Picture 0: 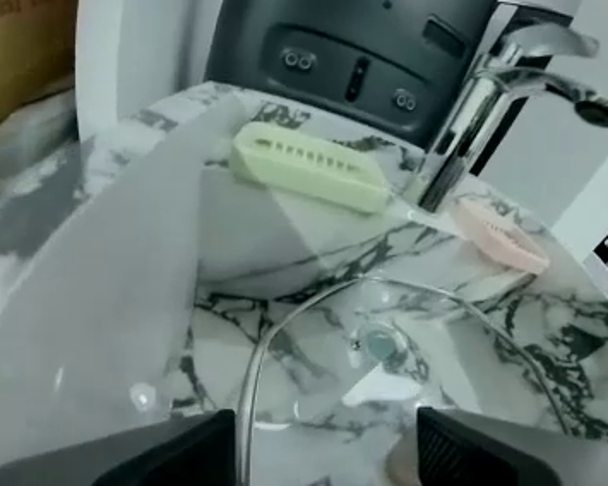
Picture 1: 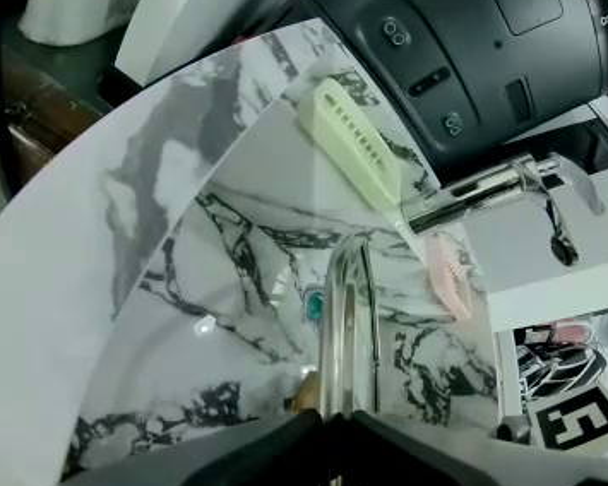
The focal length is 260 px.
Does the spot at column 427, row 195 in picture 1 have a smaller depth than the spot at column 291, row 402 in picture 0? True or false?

False.

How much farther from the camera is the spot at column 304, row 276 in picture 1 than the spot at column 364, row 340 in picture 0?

7.3 cm.

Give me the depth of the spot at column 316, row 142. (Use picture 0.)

24.0 cm.

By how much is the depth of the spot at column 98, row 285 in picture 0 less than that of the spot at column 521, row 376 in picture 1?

58.9 cm.

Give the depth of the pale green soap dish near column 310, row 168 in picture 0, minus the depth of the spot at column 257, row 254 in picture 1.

-11.4 cm.

